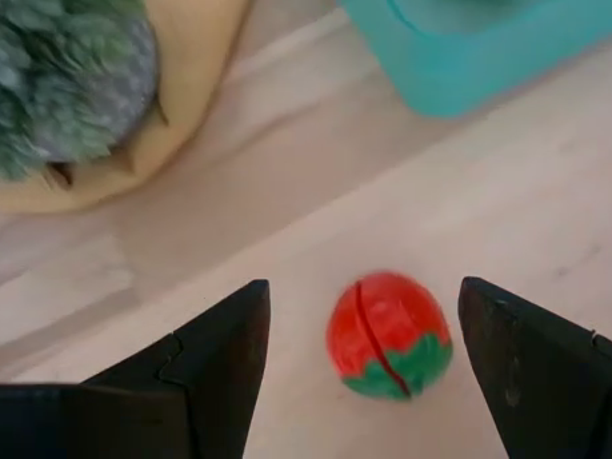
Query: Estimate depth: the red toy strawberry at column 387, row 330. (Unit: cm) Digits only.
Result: 14.8
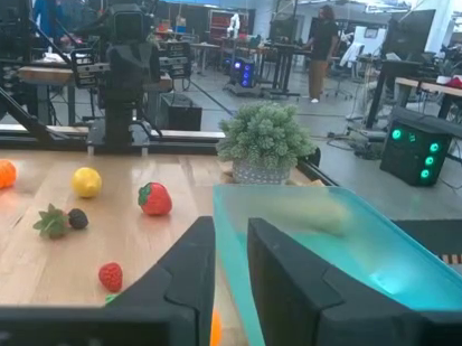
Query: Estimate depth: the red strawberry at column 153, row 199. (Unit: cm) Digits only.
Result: 49.4
